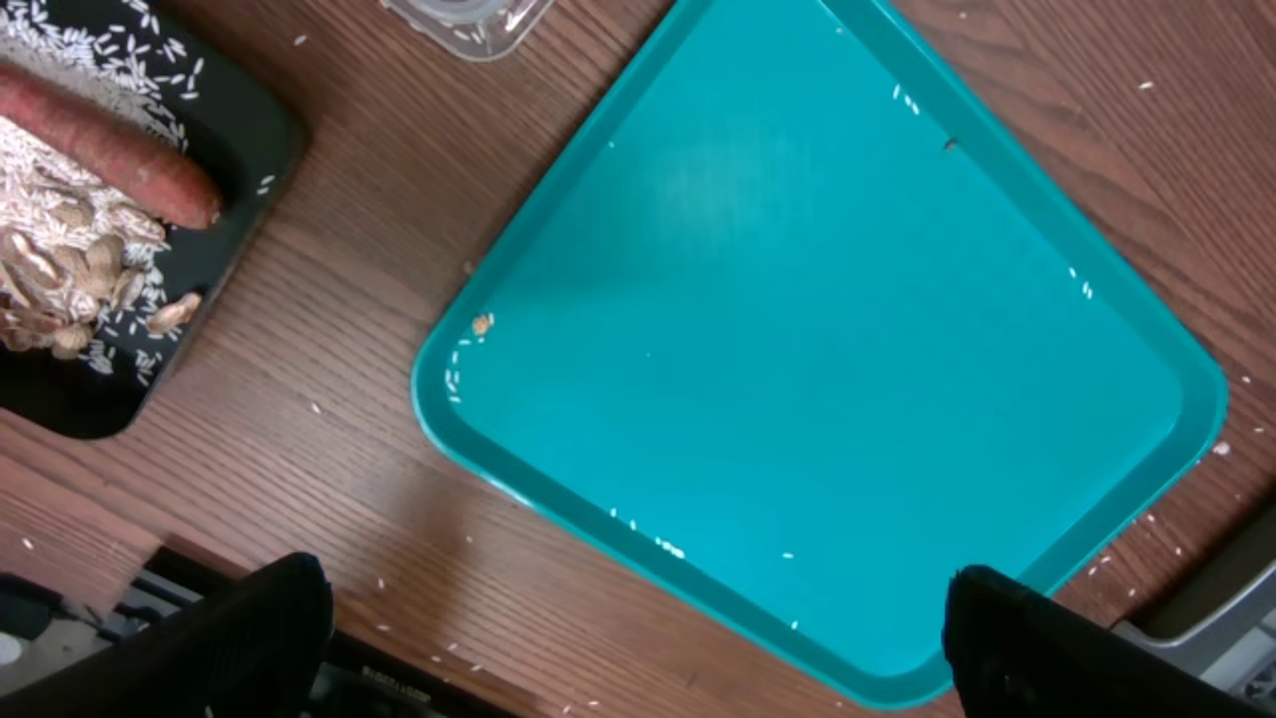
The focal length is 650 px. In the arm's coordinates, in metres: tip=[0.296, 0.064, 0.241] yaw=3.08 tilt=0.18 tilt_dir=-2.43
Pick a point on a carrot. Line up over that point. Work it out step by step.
Carrot: pixel (140, 166)
Going straight down, the gripper lands at: (576, 270)
Gap right in the image ≈ -0.176 m
Gap up in the image ≈ 0.051 m
Image right, in the arm's axes = (cos(yaw), sin(yaw)) = (cos(3.08), sin(3.08)) = (-0.998, 0.062)
Image up, in the arm's axes = (-sin(yaw), cos(yaw)) = (-0.062, -0.998)
Move = gap right × image right + gap up × image up = -0.176 × (-0.998, 0.062) + 0.051 × (-0.062, -0.998) = (0.172, -0.062) m
Target = tip + move = (0.296, 0.064) + (0.172, -0.062) = (0.468, 0.002) m
Length of the move = √(0.172² + (-0.062)²) = 0.183 m
Lined up before the move (within 0.02 m)? 0.183 ≥ 0.02, so no
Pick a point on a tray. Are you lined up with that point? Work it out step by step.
Tray: pixel (830, 377)
Going straight down, the gripper lands at: (576, 270)
Gap right in the image ≈ 0.140 m
Gap up in the image ≈ -0.063 m
Image right, in the arm's axes = (cos(yaw), sin(yaw)) = (cos(3.08), sin(3.08)) = (-0.998, 0.062)
Image up, in the arm's axes = (-sin(yaw), cos(yaw)) = (-0.062, -0.998)
Move = gap right × image right + gap up × image up = 0.140 × (-0.998, 0.062) + (-0.063) × (-0.062, -0.998) = (-0.136, 0.072) m
Target = tip + move = (0.296, 0.064) + (-0.136, 0.072) = (0.160, 0.136) m
Length of the move = √((-0.136)² + 0.072²) = 0.154 m
Lined up (within 0.02 m)? 0.154 ≥ 0.02, so no
